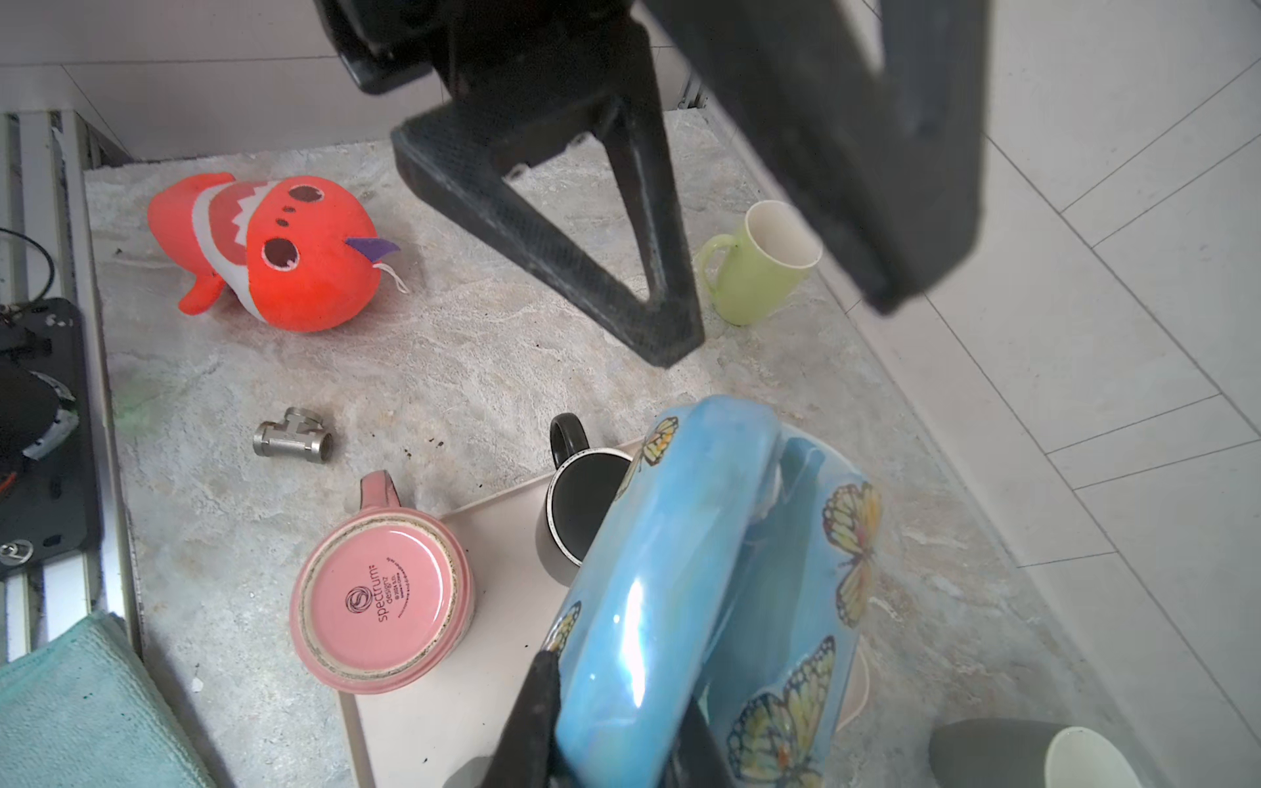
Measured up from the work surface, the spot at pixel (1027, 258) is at 15.7 cm.
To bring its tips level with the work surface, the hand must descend 27.6 cm.
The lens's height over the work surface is 38.0 cm.
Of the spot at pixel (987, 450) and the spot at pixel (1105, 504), the spot at pixel (1105, 504) is higher.
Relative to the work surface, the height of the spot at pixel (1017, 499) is 2.4 cm.
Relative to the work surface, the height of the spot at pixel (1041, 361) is 11.6 cm.
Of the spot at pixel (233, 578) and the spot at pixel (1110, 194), the spot at pixel (1110, 194) is higher.
